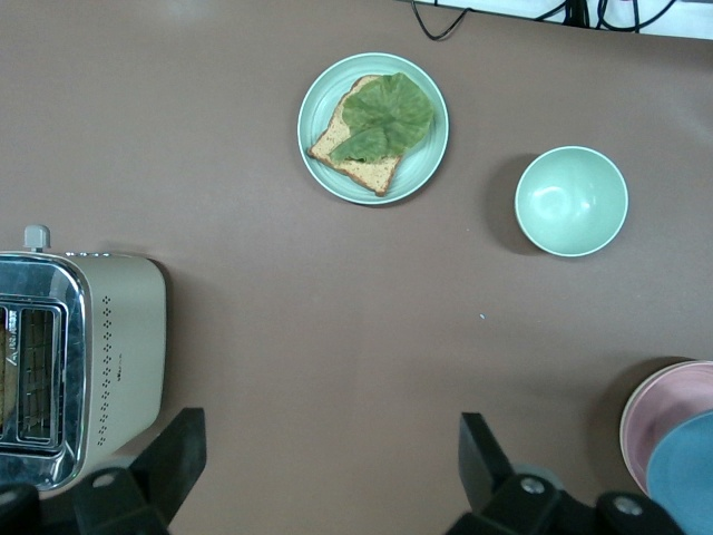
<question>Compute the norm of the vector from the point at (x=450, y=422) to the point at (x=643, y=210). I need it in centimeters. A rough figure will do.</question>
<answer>Around 38 cm.</answer>
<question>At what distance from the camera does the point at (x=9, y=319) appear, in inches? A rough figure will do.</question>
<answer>Depth: 18 in.</answer>
